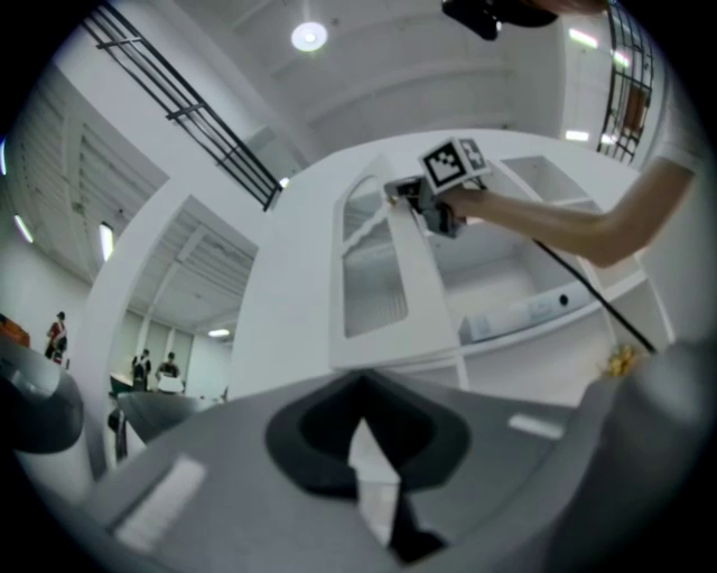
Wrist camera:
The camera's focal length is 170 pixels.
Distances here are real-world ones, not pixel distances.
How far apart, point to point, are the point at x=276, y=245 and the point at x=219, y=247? 115 cm
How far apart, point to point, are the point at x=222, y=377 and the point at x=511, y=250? 710 cm
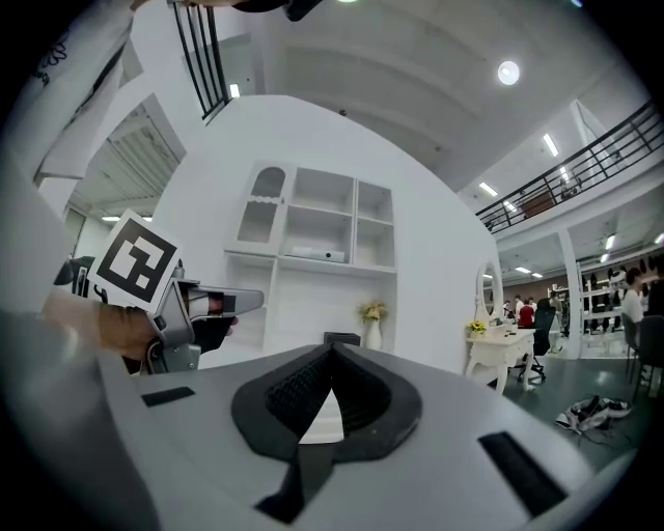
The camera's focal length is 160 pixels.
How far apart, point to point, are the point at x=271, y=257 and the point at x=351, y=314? 63 cm
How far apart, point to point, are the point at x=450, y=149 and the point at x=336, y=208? 585 cm
